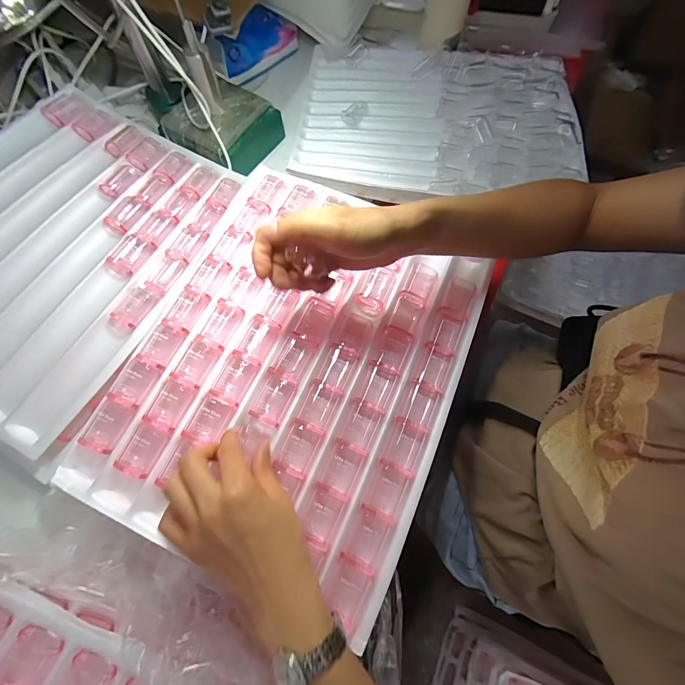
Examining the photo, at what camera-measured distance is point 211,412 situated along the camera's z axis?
310mm

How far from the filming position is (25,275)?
1.403 ft

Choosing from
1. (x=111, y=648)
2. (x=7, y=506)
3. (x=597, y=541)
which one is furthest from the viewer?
(x=7, y=506)

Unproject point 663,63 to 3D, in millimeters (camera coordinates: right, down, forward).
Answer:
(948, -823, 1025)

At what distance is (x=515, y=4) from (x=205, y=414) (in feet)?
2.520

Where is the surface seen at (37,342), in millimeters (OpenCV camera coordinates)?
(-345, 0, 393)

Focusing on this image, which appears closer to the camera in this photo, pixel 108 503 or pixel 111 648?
pixel 111 648

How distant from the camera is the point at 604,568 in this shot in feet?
0.706

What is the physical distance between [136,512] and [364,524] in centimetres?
19.4

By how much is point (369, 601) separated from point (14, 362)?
0.436 m

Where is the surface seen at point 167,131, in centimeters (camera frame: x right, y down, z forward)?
(-24.6, -29.6, 48.8)

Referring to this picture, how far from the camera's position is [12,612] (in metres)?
0.246

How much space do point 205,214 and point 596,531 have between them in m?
0.488

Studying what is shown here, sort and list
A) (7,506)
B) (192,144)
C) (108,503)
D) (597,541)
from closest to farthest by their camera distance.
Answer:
(597,541) → (108,503) → (7,506) → (192,144)

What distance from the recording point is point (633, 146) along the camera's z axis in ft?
3.702

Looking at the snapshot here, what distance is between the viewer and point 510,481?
0.344 metres

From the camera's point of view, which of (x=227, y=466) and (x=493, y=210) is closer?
(x=227, y=466)

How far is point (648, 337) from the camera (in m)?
0.241

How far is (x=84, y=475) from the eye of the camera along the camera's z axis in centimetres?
31.1

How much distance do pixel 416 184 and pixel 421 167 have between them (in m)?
0.031

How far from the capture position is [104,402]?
31.8cm

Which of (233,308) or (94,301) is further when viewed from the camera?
(94,301)

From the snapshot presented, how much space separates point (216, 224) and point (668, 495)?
477 mm
